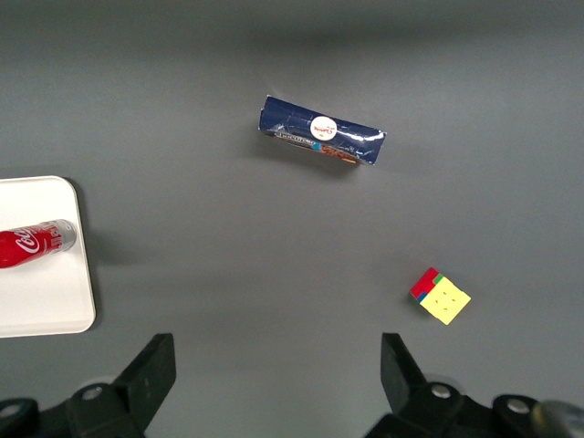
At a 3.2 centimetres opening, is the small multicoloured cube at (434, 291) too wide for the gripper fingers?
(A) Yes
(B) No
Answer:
A
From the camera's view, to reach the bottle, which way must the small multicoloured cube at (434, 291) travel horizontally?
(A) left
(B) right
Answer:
A
